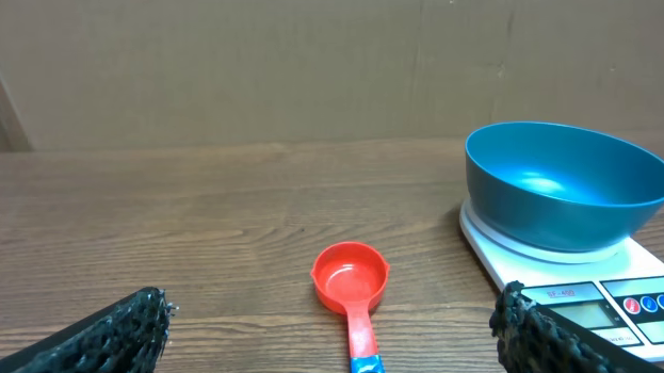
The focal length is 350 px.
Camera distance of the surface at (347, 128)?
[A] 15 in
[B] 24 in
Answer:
B
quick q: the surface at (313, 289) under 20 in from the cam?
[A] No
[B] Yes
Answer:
B
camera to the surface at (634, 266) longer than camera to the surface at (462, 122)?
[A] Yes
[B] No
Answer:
B
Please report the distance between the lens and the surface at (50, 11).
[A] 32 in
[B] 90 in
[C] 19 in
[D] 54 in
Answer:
C
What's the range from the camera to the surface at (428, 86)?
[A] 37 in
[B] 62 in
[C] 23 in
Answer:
C
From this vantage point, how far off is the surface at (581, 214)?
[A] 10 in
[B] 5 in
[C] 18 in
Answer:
A
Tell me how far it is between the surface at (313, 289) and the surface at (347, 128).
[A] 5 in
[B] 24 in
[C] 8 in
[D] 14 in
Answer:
D
